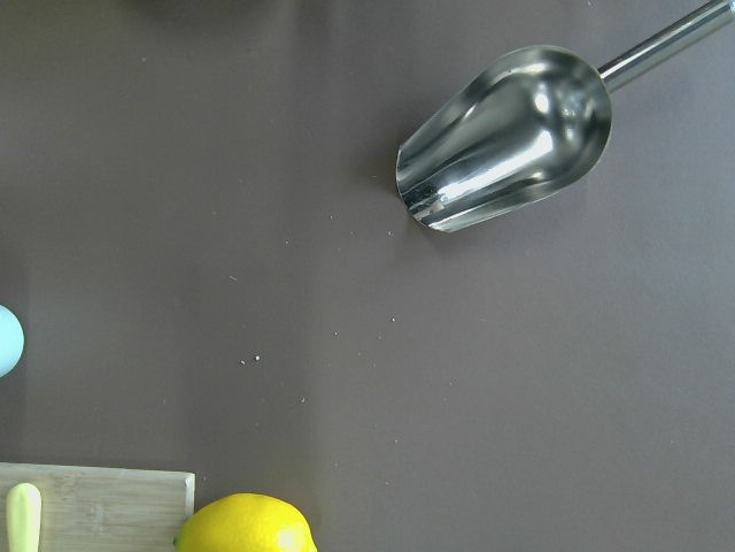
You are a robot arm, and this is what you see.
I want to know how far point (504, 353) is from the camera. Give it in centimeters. It's about 38.8 centimetres away.
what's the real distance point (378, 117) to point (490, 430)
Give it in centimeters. 24.4 centimetres or so.
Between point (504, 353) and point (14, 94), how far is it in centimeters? Best guess: 41.1 centimetres.
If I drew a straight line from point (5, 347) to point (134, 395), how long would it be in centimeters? They're about 9.1 centimetres apart.
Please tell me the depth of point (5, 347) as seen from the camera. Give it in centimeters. I'd say 36.3 centimetres.
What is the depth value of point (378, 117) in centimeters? Point (378, 117) sits about 39.3 centimetres away.
